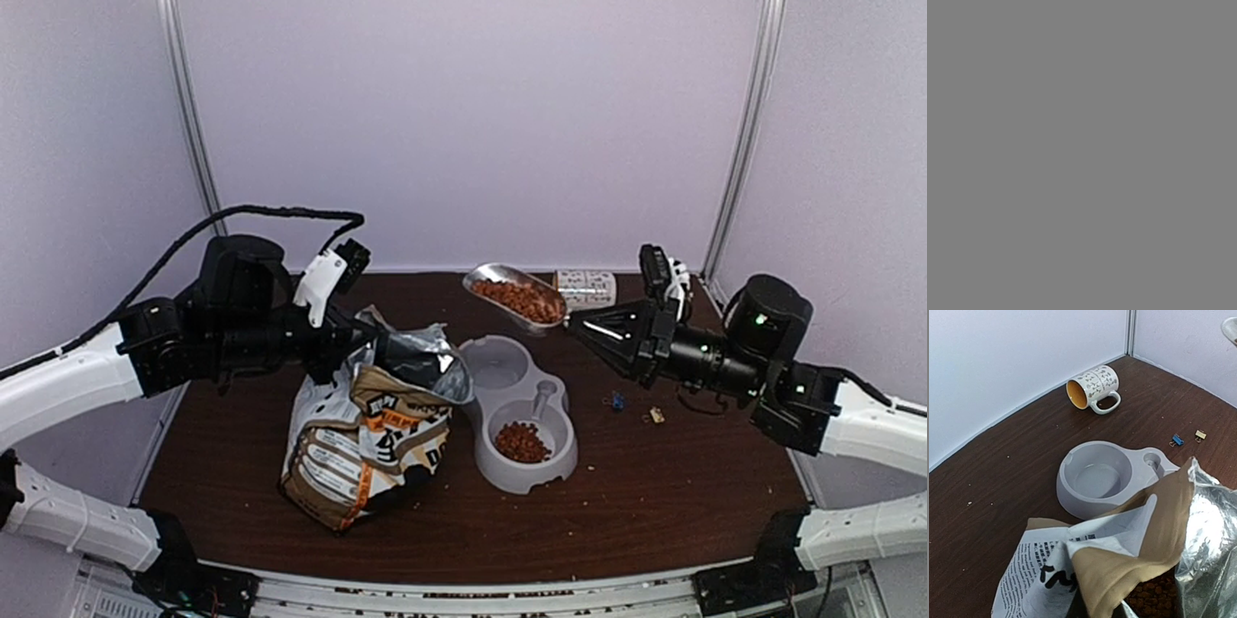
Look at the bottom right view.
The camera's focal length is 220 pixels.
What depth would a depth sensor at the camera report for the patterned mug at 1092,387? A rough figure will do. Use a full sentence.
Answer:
From the viewpoint of this photo, the patterned mug at 1092,387 is 0.51 meters away.
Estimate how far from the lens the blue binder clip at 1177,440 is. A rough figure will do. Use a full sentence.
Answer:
The depth of the blue binder clip at 1177,440 is 0.48 meters.
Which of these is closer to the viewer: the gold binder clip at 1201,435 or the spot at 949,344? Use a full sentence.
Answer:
In this photo, of the gold binder clip at 1201,435 and the spot at 949,344, the one closer to the camera is the spot at 949,344.
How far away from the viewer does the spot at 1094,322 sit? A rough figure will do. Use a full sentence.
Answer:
From where the picture was taken, the spot at 1094,322 is about 0.62 meters away.
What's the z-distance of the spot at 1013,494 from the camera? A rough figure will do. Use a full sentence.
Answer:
The camera sees the spot at 1013,494 at a depth of 0.42 meters.
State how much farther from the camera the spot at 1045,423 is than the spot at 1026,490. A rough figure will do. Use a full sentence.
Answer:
Relative to the spot at 1026,490, the spot at 1045,423 is further back by 0.12 meters.
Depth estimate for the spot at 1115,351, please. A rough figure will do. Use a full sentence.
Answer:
The camera is separated from the spot at 1115,351 by 0.77 meters.
